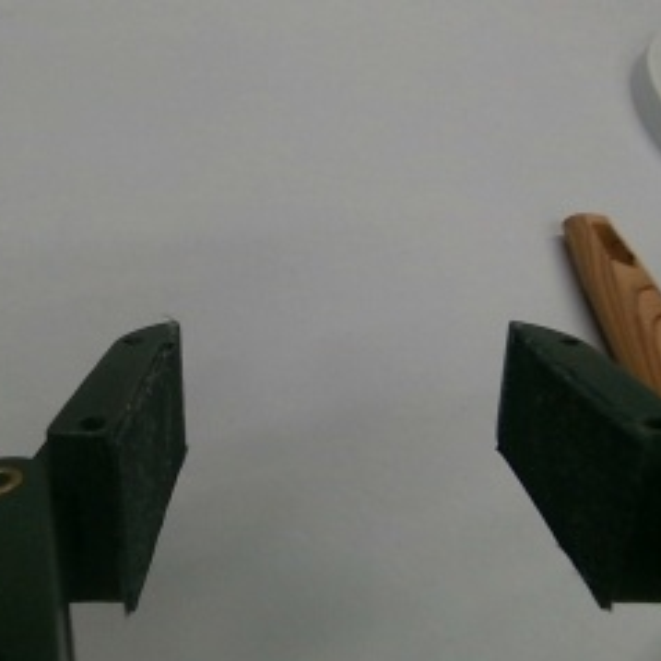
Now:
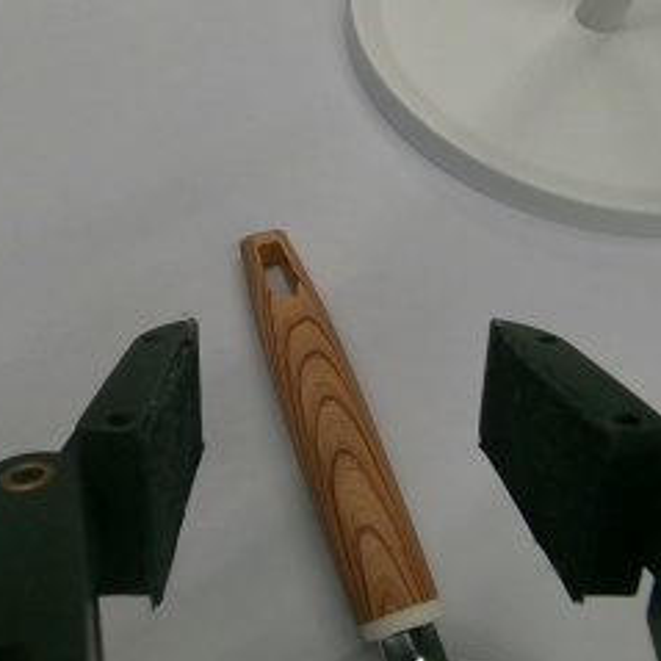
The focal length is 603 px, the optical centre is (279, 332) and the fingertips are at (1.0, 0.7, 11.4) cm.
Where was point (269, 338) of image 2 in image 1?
[611, 297]
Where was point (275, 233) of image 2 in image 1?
[602, 218]
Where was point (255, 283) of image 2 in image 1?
[589, 252]
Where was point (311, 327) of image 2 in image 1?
[655, 295]
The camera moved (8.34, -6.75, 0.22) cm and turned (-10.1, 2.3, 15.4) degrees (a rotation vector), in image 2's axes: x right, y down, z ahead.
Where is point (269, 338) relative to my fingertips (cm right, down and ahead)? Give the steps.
Same point in image 1: (611, 297)
Lens distortion: small
Corrected for the turn = (611, 297) rotated by (10.1, -2.3, -15.4) degrees = (557, 105)
Disparity in x = 557 − 269 = 288 px
Pixels from centre = 557 − 279 = 278 px
Depth = (focal length × move right − pixels from centre × move ahead) / disparity = (603 × 8.34 − 278 × 0.22) / 288 = (5029.02 − 61.16) / 288 = 4967.86 / 288 = 17.2 cm
Right of the camera = (x − centre x) × depth / focal length = (269 − 279) × 17.2 / 603 = -0.3 cm
Down from the camera = (y − centre y) × depth / focal length = (338 − 332) × 17.2 / 603 = 0.2 cm
From the fingertips = (right, down, depth) − fingertips = (-0.3, 0.2, 17.2) − (1.0, 0.7, 11.4) = (-1.3, -0.5, 5.8) cm
Between the fingers? no
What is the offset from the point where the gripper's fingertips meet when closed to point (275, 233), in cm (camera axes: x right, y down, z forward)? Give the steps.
Same point in image 1: (602, 218)
Lens distortion: small
Corrected for the turn = (602, 218) rotated by (10.1, -2.3, -15.4) degrees = (533, 23)
Disparity in x = 533 − 275 = 258 px
Pixels from centre = 533 − 279 = 254 px
Depth = (focal length × move right − pixels from centre × move ahead) / disparity = (603 × 8.34 − 254 × 0.22) / 258 = (5029.02 − 55.88) / 258 = 4973.14 / 258 = 19.3 cm
Right of the camera = (x − centre x) × depth / focal length = (275 − 279) × 19.3 / 603 = -0.1 cm
Down from the camera = (y − centre y) × depth / focal length = (233 − 332) × 19.3 / 603 = -3.2 cm
From the fingertips = (right, down, depth) − fingertips = (-0.1, -3.2, 19.3) − (1.0, 0.7, 11.4) = (-1.1, -3.9, 7.9) cm
Between the fingers? no
